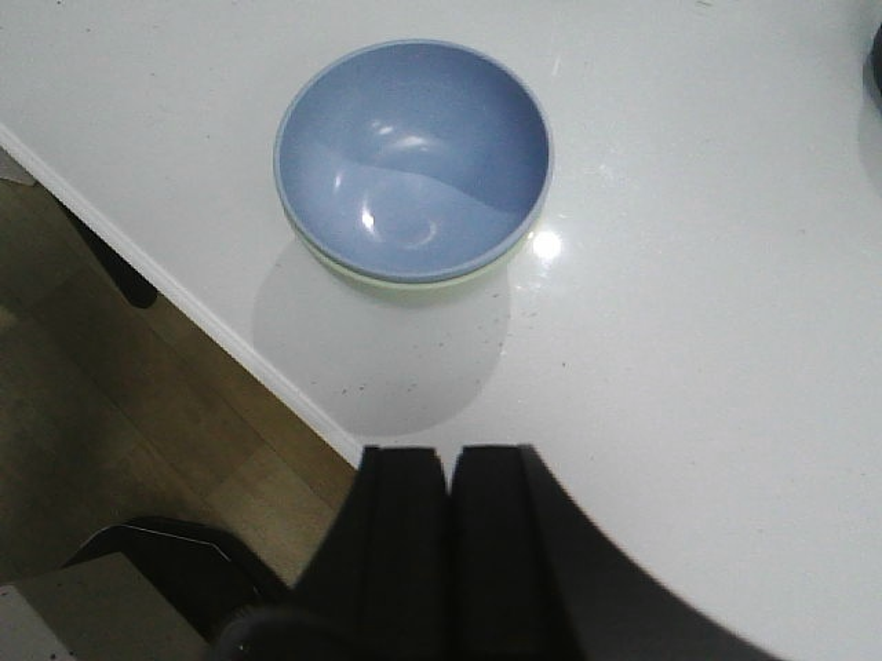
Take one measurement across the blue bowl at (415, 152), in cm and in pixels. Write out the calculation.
Physical size ≈ 13.4 cm
Edge pixels: (274, 163), (549, 163)
Apparent size = 549 - 274 = 275 px
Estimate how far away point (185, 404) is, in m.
1.14
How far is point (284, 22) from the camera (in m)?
0.46
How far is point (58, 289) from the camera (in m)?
1.23
